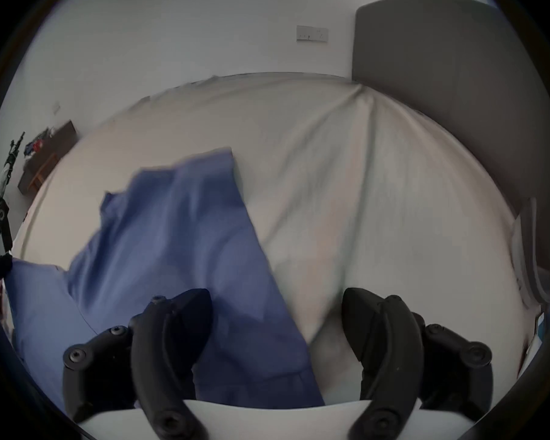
Camera distance of point (163, 92)? -> 70.0 cm
Find the distance between point (344, 230) and the camera. -> 12.0 cm
Tell which is farther away: point (365, 135) or point (304, 223). -> Point (365, 135)
Please report the distance between the lens and point (313, 291). -> 9.6 cm
I'd like the distance from the camera to point (148, 205). -> 11.4 cm
